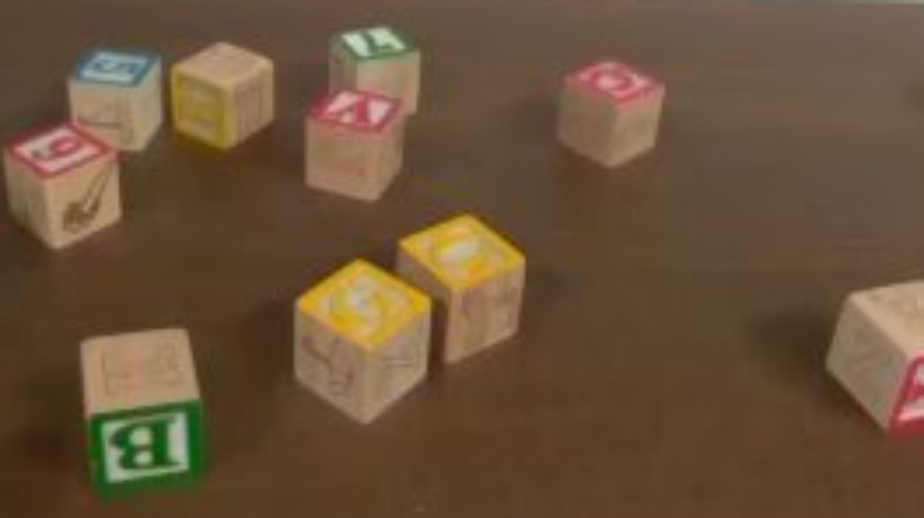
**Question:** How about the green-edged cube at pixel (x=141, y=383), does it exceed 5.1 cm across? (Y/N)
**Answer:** N

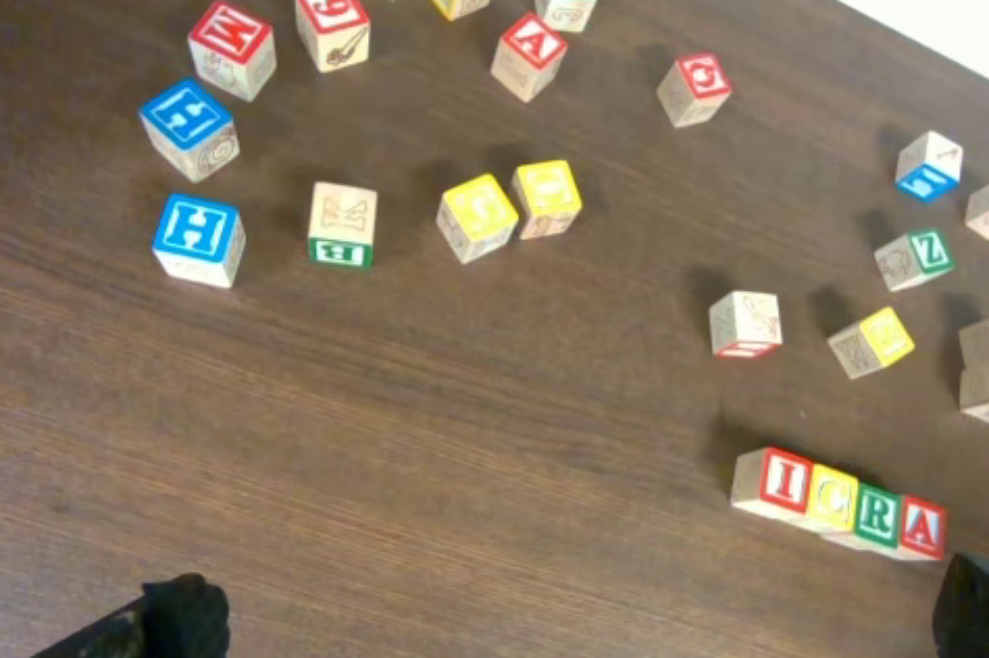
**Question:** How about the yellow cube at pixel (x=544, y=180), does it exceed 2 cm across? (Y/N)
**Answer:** Y

